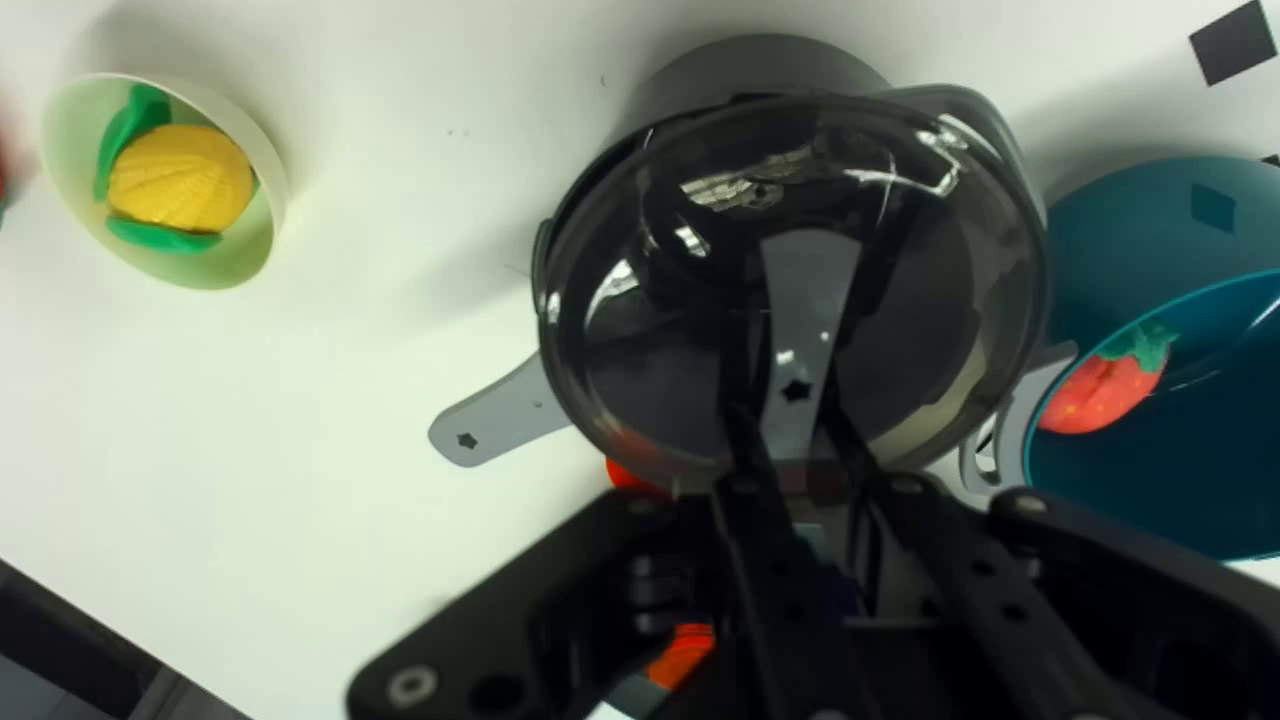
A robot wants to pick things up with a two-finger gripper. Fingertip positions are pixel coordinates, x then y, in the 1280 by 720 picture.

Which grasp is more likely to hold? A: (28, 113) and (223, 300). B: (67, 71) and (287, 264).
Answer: B

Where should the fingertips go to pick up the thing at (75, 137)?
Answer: [[74, 63], [271, 275]]

